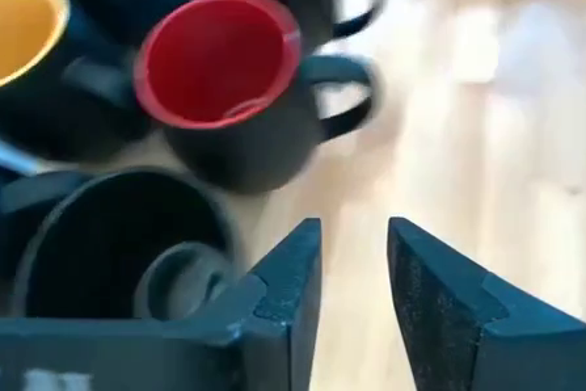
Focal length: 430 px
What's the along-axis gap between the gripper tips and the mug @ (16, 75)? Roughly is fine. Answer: 5 in
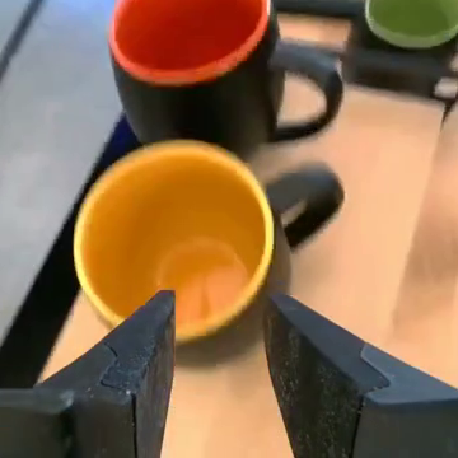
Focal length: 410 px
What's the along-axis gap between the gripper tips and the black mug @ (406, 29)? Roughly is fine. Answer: 13 in
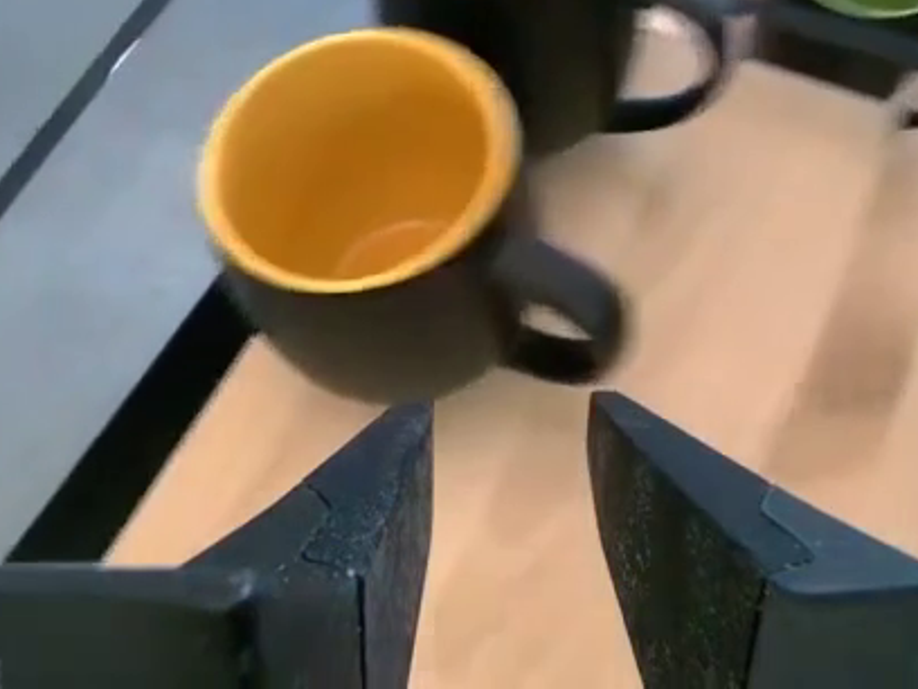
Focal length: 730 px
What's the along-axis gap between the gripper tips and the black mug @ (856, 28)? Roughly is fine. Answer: 12 in
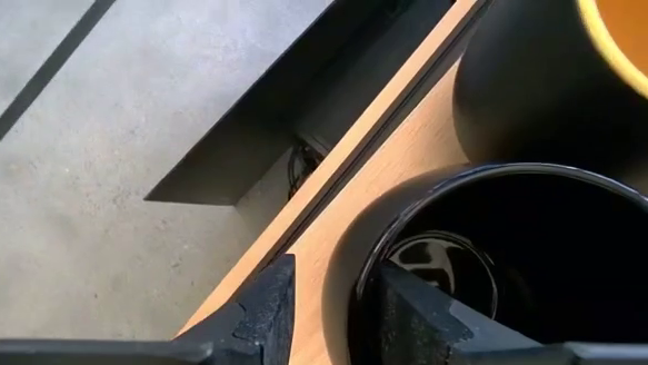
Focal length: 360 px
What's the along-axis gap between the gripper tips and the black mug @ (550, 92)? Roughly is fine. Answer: 1 in
